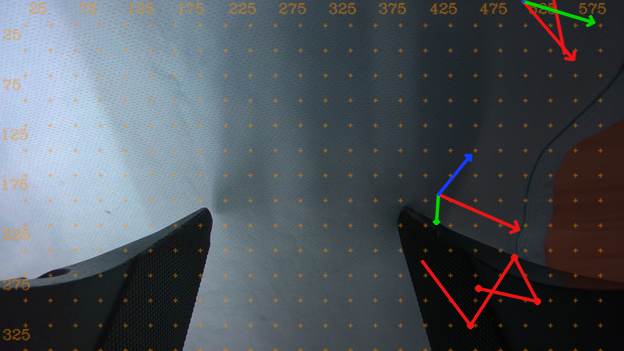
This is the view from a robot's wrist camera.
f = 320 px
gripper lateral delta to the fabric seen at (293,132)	Left: 6 millimeters
